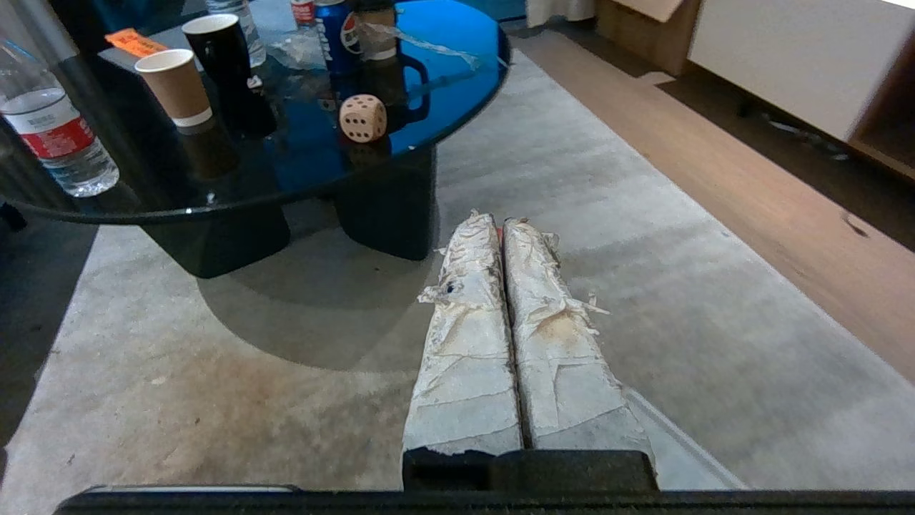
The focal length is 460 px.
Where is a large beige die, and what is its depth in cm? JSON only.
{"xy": [363, 113], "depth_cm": 62.3}
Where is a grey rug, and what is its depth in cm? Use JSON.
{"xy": [230, 378], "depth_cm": 88.2}
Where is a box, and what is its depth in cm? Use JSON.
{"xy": [649, 26], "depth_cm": 170.9}
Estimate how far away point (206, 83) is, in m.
0.839
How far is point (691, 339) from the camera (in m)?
0.864
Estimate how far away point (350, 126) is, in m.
0.634
